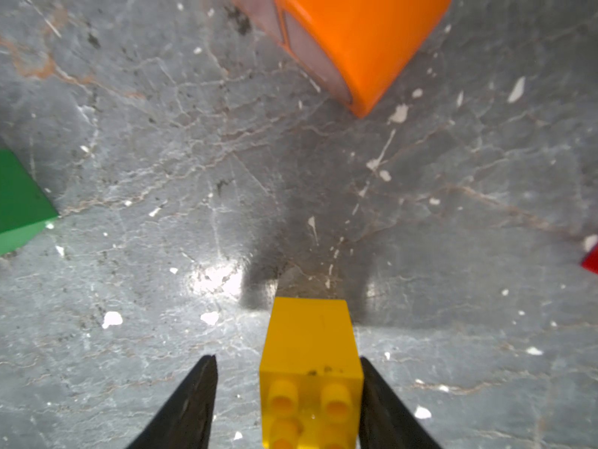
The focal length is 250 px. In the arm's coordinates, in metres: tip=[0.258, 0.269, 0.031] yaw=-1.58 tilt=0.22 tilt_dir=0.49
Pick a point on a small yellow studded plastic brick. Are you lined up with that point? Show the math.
Small yellow studded plastic brick: at (308, 349)
Spot straight below the gripper: (288, 368)
Offset right in the picture ≈ 0.007 m
Offset up in the picture ≈ 0.013 m
Picture right, in the arm's axes = (cos(yaw), sin(yaw)) = (cos(-1.58), sin(-1.58)) = (-0.009, -1.000)
Picture up, in the arm's axes = (-sin(yaw), cos(yaw)) = (1.000, -0.009)
Move = offset right × picture right + offset up × picture up = 0.007 × (-0.009, -1.000) + 0.013 × (1.000, -0.009) = (0.013, -0.007) m
Goal = tip + move = (0.258, 0.269) + (0.013, -0.007) = (0.271, 0.262) m
Length of the move = √(0.013² + (-0.007)²) = 0.015 m
Lined up (within 0.02 m)? 0.015 < 0.02, so yes
